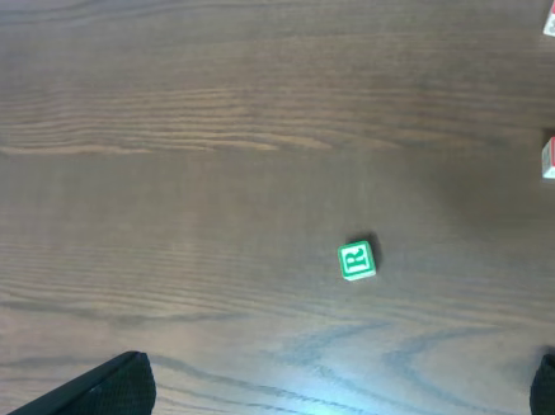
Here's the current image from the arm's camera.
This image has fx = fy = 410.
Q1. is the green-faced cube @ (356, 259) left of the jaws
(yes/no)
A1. No

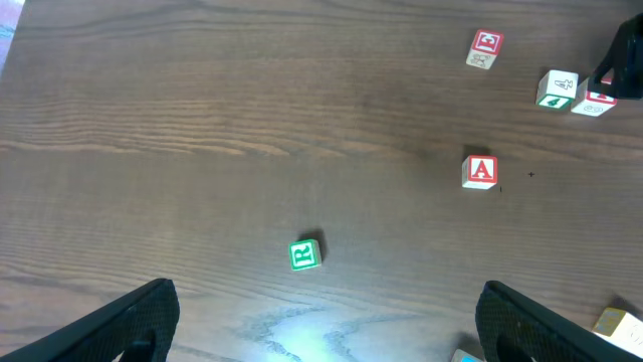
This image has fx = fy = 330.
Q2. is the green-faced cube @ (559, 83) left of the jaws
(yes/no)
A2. No

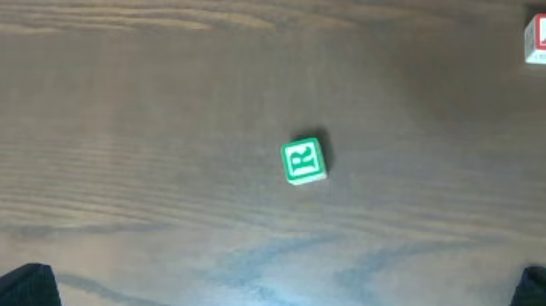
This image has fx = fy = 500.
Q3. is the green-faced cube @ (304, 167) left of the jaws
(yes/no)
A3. No

